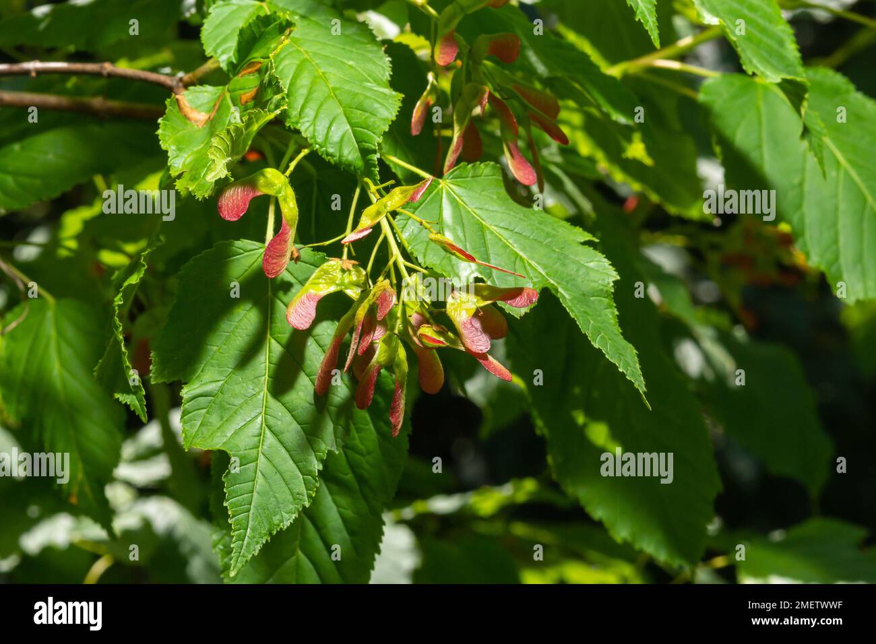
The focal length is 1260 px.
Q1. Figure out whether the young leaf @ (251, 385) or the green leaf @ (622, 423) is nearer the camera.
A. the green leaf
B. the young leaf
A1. B.

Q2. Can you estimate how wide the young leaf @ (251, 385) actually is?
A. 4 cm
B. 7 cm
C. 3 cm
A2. A.

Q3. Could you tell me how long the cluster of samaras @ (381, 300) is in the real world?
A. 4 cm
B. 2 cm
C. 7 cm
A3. C.

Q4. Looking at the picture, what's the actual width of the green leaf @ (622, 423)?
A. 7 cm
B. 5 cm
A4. B.

